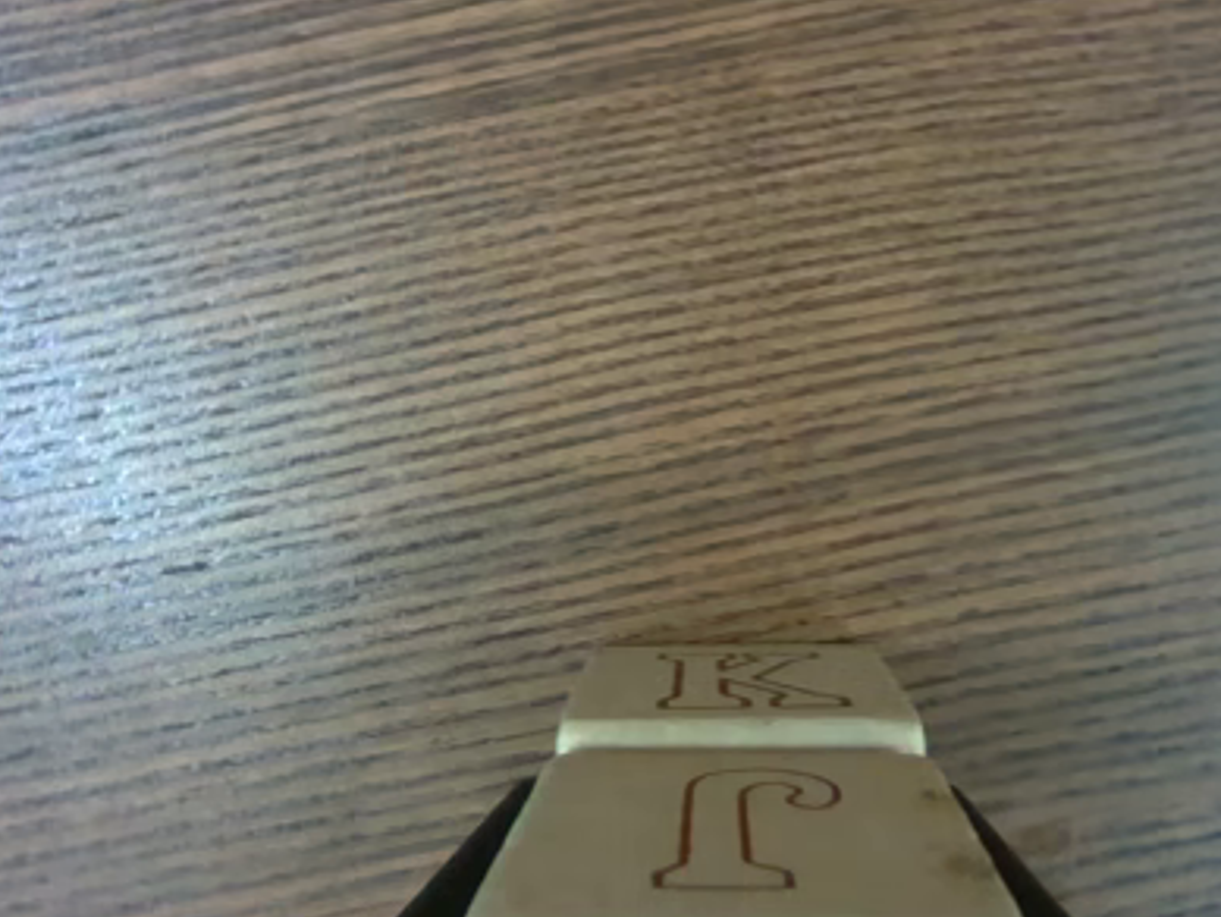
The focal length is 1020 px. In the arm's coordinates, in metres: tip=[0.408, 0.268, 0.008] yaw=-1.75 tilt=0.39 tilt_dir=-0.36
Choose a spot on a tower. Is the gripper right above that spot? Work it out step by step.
Tower: pixel (742, 836)
Going straight down, the gripper lands at: (732, 760)
Error right in the picture ≈ -0.002 m
Error up in the picture ≈ 0.009 m, ignoring height (the point only appears below the landing spot because of the viewpoint)
Picture right, in the arm's axes = (cos(yaw), sin(yaw)) = (cos(-1.75), sin(-1.75)) = (-0.178, -0.984)
Picture up, in the arm's axes = (-sin(yaw), cos(yaw)) = (0.984, -0.178)
Move = error right · picture right + error up · picture up = -0.002 · (-0.178, -0.984) + 0.009 · (0.984, -0.178) = (0.009, 0.000) m
Target = tip + move = (0.408, 0.268) + (0.009, 0.000) = (0.417, 0.268) m
Distance to move = √(0.009² + 0.000²) = 0.009 m
Lined up (within 0.02 m)? 0.009 < 0.02, so yes
